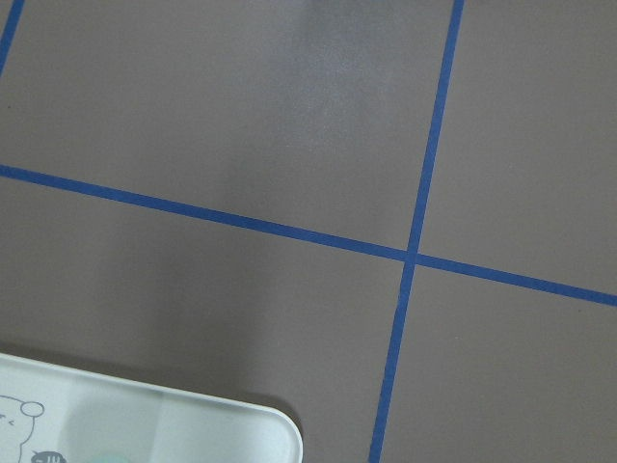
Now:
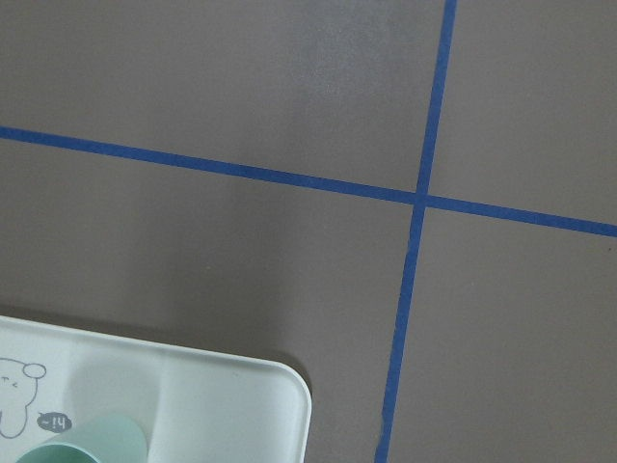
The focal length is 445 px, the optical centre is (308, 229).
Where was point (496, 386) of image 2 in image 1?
[476, 436]
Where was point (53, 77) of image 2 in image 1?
[69, 125]
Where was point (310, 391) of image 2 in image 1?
[302, 436]
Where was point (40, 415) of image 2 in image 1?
[35, 453]
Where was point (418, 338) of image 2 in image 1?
[405, 388]
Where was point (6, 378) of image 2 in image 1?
[3, 416]
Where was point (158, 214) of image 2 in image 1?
[163, 260]
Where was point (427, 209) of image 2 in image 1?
[417, 267]
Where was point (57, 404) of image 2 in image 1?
[52, 443]
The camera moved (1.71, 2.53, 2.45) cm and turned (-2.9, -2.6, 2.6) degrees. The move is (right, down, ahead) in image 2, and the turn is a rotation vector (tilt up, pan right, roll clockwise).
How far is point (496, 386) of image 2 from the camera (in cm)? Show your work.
In image 1: (476, 436)
Lens distortion: small
Corrected for the turn = (476, 436) rotated by (2.9, 2.6, -2.6) degrees = (504, 405)
Parallax in y = 405 - 386 = 19 px
Pixels from centre = 405 - 229 = 176 px
Depth = (focal length * move down - pixels from centre * move ahead) / parallax = (445 * 2.53 - 176 * 2.45) / 19 = (1125.85 - 431.2) / 19 = 694.65 / 19 = 36.6 cm
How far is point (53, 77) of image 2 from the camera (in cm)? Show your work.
In image 1: (69, 125)
Lens distortion: small
Corrected for the turn = (69, 125) rotated by (2.9, 2.6, -2.6) degrees = (87, 114)
Parallax in y = 114 - 77 = 37 px
Pixels from centre = 114 - 229 = -115 px
Depth = (focal length * move down - pixels from centre * move ahead) / parallax = (445 * 2.53 - (-115) * 2.45) / 37 = (1125.85 - (-281.75)) / 37 = 1407.6 / 37 = 38.0 cm
